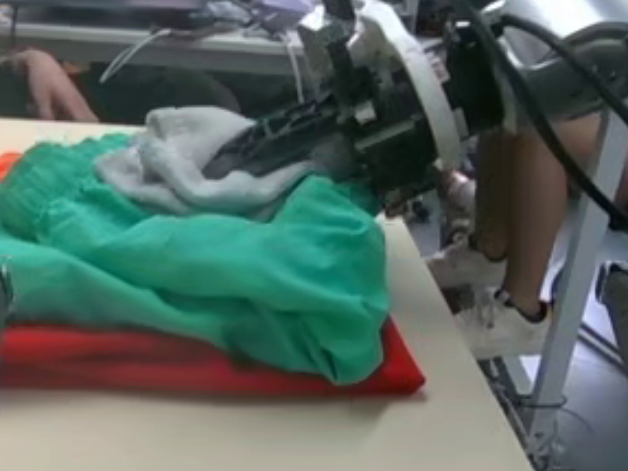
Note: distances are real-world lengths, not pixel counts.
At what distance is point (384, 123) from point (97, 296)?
5.89 inches

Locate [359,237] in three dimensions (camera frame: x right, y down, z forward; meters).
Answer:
(0.017, 0.001, 0.349)

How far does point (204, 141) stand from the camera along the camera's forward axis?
42.1 centimetres

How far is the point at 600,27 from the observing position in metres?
0.382

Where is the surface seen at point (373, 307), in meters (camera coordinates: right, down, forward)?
(0.022, 0.028, 0.340)

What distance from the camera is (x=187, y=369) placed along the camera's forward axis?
33.8 cm

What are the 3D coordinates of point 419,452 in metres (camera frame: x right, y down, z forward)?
(0.038, 0.081, 0.331)

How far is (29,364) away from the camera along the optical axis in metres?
0.325

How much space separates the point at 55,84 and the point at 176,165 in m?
0.862

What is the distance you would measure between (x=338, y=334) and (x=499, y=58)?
141 mm

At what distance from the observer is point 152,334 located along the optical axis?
345 mm

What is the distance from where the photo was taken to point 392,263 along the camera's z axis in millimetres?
487

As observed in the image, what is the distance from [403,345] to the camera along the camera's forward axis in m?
0.380

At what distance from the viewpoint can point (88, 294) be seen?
33.9 cm

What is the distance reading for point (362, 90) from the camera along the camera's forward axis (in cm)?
39.9

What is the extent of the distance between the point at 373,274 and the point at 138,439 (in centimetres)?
11.2

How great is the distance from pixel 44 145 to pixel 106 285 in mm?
115

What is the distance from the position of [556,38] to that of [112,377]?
0.234 metres
